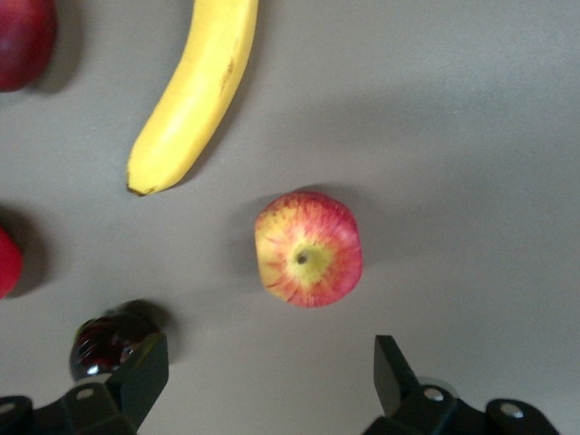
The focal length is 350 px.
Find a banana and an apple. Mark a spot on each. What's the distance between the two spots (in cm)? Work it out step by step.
Banana: pixel (188, 113), depth ≈ 20.7 cm
Apple: pixel (309, 254), depth ≈ 20.7 cm
Gap across the image ≈ 11.0 cm
Depth gap = 20.7 - 20.7 = 0.0 cm
Total distance = √(gap across the image² + depth gap²) = √(11.0² + 0.0²) = 11.0 cm
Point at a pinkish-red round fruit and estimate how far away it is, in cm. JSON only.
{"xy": [11, 256], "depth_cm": 24.1}
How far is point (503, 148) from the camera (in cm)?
24.9
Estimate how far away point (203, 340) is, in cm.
28.5
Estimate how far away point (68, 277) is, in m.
0.271
